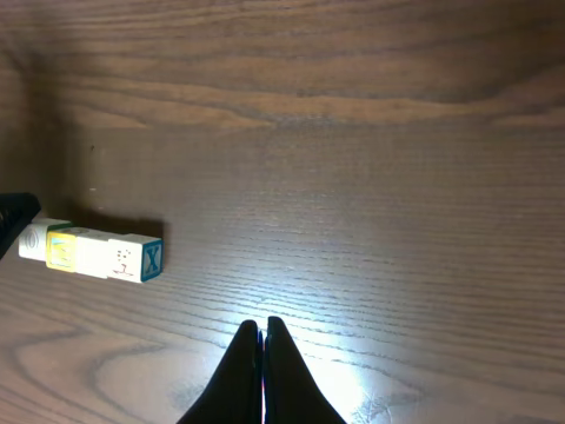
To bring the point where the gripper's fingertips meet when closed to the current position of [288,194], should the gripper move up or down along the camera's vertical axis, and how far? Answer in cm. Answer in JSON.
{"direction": "up", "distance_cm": 4.7}

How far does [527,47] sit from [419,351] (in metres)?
0.200

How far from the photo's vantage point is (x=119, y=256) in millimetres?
280

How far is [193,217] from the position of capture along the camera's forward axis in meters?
0.296

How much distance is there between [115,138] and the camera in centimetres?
30.8

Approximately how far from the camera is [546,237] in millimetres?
240

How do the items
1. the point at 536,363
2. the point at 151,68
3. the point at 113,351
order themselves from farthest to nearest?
the point at 113,351
the point at 151,68
the point at 536,363

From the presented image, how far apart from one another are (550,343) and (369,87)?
0.194 metres

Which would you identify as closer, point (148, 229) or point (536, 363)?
point (536, 363)

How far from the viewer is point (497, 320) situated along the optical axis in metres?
0.250

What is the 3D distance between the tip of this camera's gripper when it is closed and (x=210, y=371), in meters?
0.233

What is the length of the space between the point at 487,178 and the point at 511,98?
4.9 cm

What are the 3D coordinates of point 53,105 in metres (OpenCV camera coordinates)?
(-0.202, -0.094, 0.321)

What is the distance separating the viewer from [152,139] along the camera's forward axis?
30.0 centimetres

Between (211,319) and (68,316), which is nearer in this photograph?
(211,319)

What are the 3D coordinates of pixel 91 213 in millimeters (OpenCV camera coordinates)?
(-166, 2, 319)

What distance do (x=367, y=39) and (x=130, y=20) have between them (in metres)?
0.188

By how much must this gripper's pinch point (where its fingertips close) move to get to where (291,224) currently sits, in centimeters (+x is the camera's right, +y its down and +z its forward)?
(1.3, -2.6, 18.2)

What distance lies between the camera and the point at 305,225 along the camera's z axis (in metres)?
0.275

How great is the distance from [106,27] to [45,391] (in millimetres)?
338

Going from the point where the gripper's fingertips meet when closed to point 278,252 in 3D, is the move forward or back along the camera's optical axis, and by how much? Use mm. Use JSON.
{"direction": "forward", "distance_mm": 186}

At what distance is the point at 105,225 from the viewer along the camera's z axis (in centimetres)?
31.6

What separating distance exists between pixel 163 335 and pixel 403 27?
0.948 ft

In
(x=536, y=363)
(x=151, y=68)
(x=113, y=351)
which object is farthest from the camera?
(x=113, y=351)

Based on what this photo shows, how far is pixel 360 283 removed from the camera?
0.880ft

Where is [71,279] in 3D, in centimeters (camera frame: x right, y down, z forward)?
(-19.1, 6.1, 33.0)
